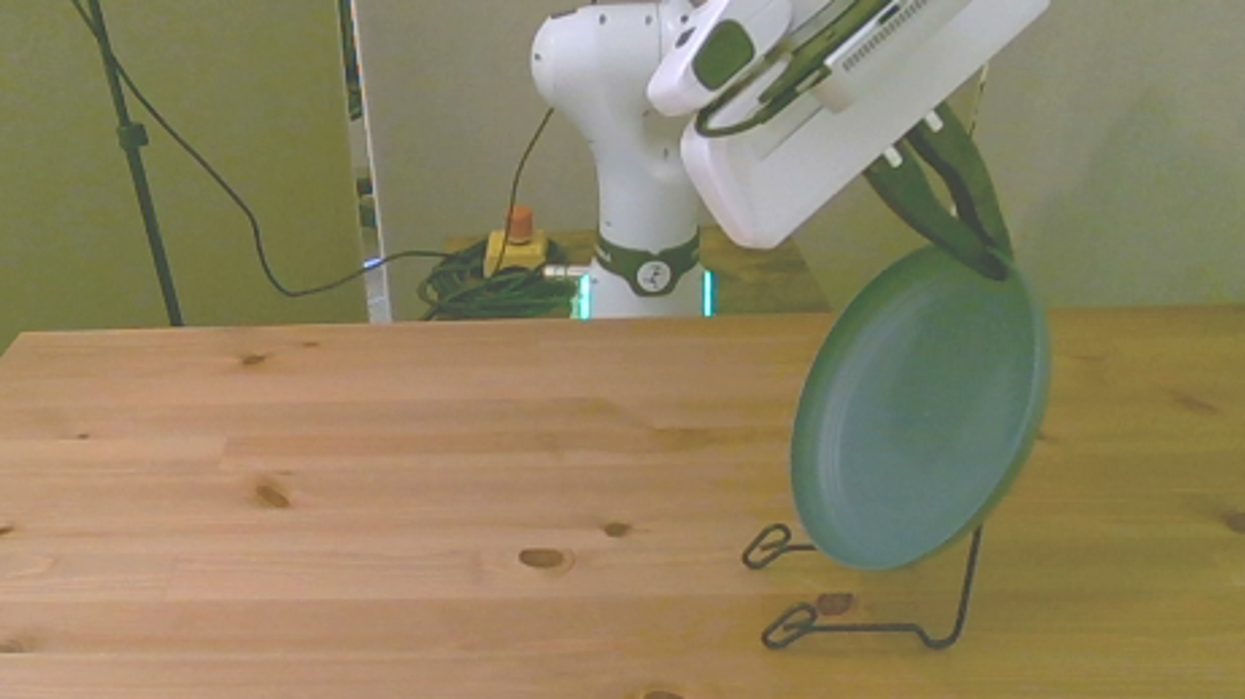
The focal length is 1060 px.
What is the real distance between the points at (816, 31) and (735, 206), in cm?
9.0
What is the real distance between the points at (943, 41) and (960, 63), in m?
0.014
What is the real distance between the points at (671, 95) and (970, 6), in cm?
15.6
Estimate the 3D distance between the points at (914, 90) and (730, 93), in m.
0.099
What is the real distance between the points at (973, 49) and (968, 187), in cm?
6.8
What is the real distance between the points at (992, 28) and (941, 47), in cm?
2.7
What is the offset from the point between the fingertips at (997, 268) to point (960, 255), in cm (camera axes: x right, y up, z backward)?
-2.3, 0.6, 0.6
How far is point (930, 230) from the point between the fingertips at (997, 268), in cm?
4.4
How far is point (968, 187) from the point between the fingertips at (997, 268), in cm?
5.2
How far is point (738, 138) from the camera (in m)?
0.526
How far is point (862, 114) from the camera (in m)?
0.530
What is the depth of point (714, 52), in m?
0.502
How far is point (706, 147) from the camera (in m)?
0.519
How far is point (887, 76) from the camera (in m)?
0.527
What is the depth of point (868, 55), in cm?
52.6
